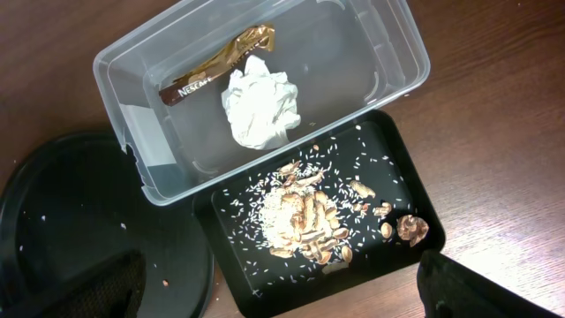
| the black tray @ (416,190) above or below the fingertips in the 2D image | above |
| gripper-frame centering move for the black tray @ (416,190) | right: 16.8 cm, down: 11.2 cm |
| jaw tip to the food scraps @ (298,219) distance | 29.4 cm |
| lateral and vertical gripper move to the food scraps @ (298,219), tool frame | right: 2.4 cm, down: 16.3 cm |
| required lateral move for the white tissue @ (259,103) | left |
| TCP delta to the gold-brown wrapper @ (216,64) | left: 8.5 cm, up: 2.7 cm, forward: 32.1 cm |
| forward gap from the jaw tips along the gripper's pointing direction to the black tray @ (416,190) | 23.6 cm |
